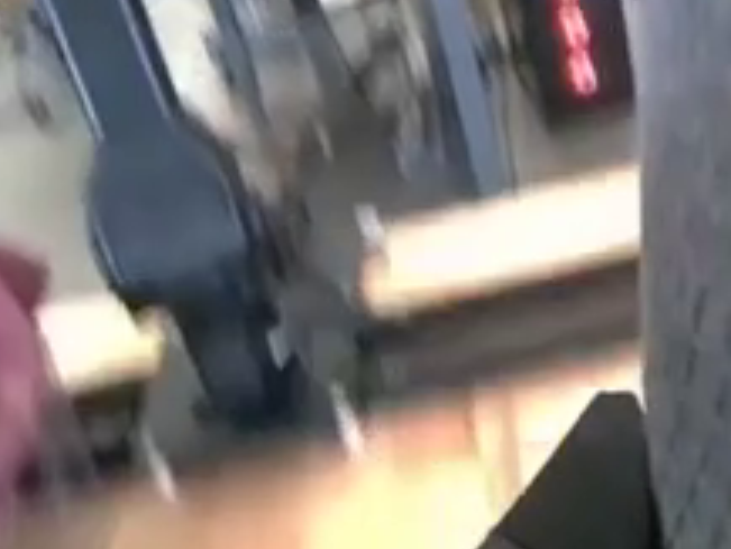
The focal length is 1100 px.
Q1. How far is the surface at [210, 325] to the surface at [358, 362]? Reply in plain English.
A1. The surface at [358, 362] lies at a distance from the surface at [210, 325] of about 87 mm.

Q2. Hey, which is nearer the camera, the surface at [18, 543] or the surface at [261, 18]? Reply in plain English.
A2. From the camera's viewpoint, the closer of the surface at [18, 543] and the surface at [261, 18] is the surface at [18, 543].

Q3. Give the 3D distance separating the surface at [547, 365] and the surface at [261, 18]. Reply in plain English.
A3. From the surface at [547, 365] to the surface at [261, 18] it is 2645 mm.

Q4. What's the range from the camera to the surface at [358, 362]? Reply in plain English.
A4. The z-distance from the camera to the surface at [358, 362] is 634 mm.

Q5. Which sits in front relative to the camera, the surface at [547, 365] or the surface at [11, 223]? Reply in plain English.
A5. In the comparison between the surface at [547, 365] and the surface at [11, 223], the closer to the camera is the surface at [547, 365].

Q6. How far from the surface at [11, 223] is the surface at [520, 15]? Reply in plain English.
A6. The distance separating the surface at [520, 15] and the surface at [11, 223] is roughly 1453 mm.

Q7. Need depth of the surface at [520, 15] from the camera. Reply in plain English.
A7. The surface at [520, 15] appears at a camera distance of 2653 mm.

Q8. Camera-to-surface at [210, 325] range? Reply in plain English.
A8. The surface at [210, 325] has a depth from the camera of 603 mm.

